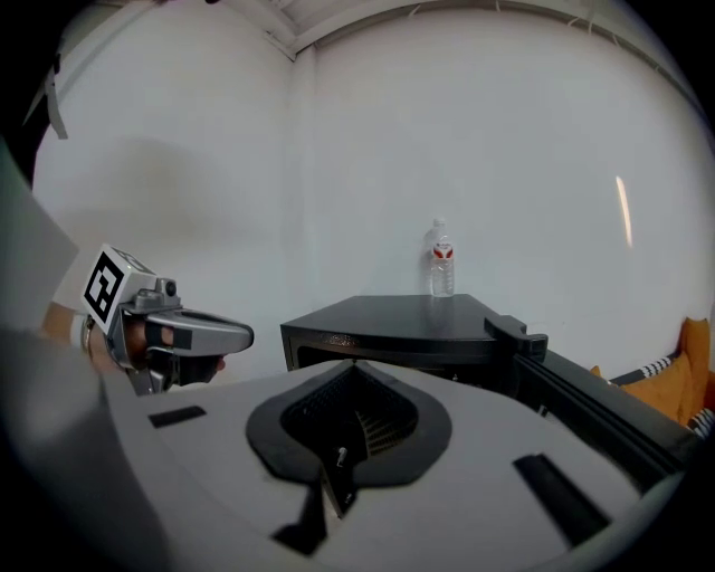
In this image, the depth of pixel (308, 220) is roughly 647 mm.
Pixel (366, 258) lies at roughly 584 mm from the camera.
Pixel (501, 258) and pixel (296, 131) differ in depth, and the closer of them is pixel (501, 258).
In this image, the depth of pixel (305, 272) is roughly 660 mm.
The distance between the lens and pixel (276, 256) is 654 mm.
